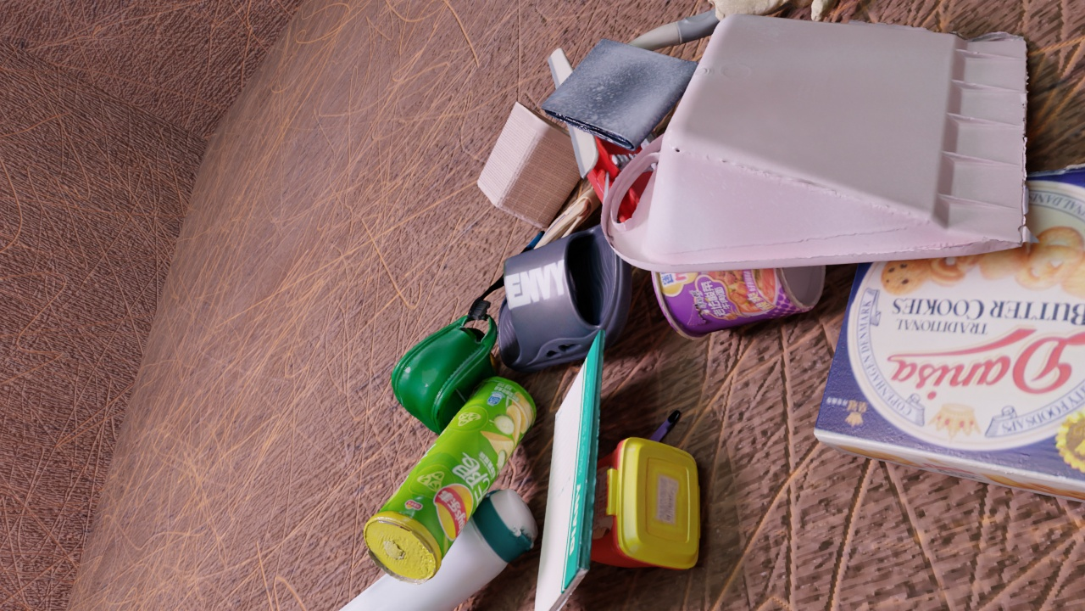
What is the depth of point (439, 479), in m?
0.69
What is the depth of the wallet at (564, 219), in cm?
82.3
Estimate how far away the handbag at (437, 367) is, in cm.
83.0
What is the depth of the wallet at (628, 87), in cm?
69.4
